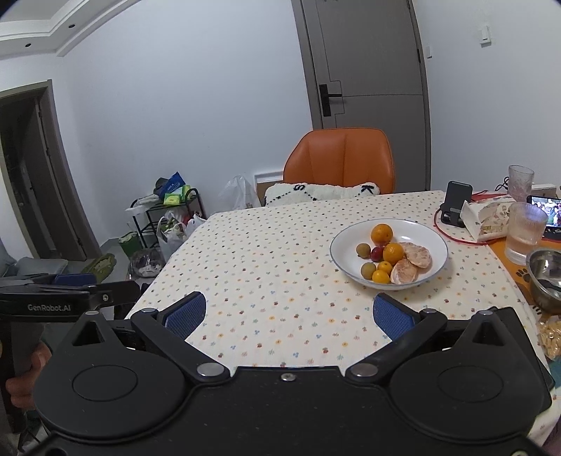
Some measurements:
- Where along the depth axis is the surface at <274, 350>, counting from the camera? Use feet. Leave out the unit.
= 1.1
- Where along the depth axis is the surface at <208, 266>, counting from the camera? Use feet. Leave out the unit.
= 1.7
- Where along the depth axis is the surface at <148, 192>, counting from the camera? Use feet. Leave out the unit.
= 7.1
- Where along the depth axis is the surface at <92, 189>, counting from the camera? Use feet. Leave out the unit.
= 7.2
